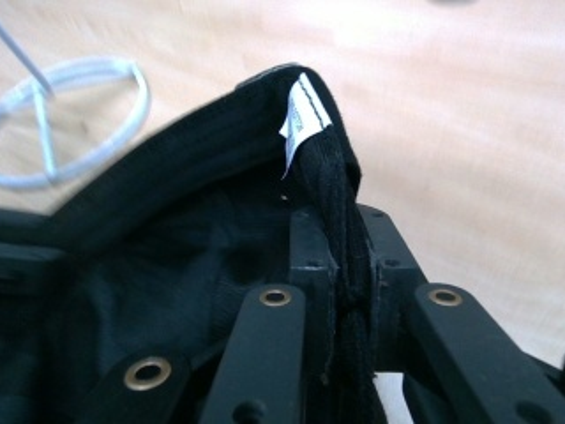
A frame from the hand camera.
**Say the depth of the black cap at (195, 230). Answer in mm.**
191 millimetres.

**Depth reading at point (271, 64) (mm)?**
298 millimetres.

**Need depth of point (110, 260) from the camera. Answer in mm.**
199 millimetres.

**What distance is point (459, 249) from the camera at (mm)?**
183 millimetres.

